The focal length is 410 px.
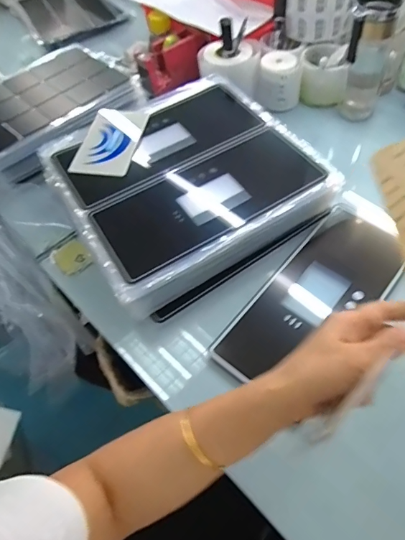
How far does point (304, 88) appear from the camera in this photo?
69.7 centimetres

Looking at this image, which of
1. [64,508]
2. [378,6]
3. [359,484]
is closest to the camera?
[64,508]

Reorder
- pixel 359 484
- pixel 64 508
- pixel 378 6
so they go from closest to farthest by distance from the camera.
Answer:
pixel 64 508 → pixel 359 484 → pixel 378 6

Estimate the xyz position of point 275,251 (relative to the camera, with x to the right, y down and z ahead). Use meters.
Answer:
(0.099, -0.025, 0.554)

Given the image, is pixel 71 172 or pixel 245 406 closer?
pixel 245 406

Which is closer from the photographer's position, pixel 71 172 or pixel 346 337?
pixel 346 337

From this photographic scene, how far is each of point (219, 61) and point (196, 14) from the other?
9.29 inches

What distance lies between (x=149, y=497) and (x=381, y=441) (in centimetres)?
30.0

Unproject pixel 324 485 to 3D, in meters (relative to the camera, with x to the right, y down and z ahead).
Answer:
(0.150, 0.263, 0.505)

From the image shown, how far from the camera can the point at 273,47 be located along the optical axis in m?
0.739

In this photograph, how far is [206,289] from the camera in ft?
1.729

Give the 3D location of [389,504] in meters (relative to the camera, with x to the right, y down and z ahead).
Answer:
(0.220, 0.275, 0.479)

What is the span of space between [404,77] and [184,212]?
0.494m

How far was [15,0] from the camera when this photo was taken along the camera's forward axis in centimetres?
105.0

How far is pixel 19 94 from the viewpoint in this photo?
741mm

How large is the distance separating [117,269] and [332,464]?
1.161 ft

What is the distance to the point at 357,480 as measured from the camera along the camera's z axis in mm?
498

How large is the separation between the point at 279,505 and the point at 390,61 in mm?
697

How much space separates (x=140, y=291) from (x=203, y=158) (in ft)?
0.689

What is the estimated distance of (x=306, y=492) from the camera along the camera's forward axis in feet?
1.656

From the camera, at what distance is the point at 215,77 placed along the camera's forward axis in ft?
2.200

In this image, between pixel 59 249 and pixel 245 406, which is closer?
pixel 245 406

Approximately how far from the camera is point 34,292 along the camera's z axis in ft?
2.127
